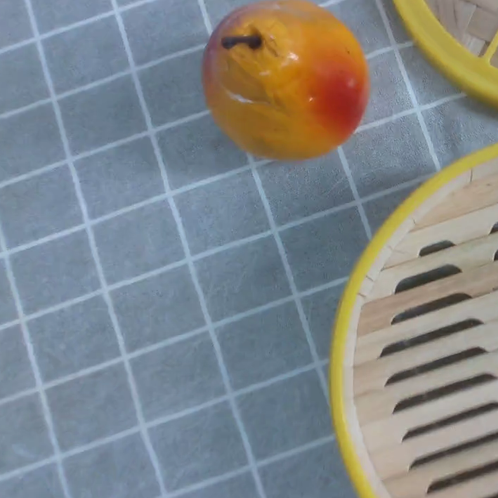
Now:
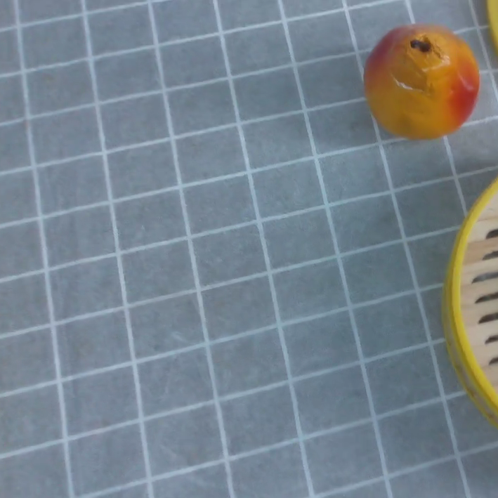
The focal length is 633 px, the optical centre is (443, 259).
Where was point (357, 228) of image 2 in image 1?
[232, 286]
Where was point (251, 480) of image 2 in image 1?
out of view
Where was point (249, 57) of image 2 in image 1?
[76, 67]
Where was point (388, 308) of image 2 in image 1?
[281, 392]
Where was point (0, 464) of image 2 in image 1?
out of view
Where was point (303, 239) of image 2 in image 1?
[163, 308]
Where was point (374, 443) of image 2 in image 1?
out of view
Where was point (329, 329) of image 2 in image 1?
[205, 428]
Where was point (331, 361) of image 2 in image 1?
[212, 470]
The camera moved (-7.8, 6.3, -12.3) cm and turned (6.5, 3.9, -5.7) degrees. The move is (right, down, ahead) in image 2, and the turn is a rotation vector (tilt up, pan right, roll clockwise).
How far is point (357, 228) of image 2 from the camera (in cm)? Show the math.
In image 1: (232, 286)
Lens distortion: small
With the camera's turn undone = (232, 286) rotated by (-6.5, -3.9, 5.7) degrees = (175, 336)
Disparity in x = 175 - 357 = -182 px
Pixels from centre = 175 - 443 = -268 px
Depth = (focal length · move right - pixels from centre · move ahead) / disparity = (633 · (-7.8) - (-268) · (-12.3)) / (-182) = (-4937.4 - 3296.4) / (-182) = -8233.8 / (-182) = 45.2 cm
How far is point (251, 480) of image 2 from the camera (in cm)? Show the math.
In image 1: out of view, so can't triangulate
Depth ≈ 40.5 cm
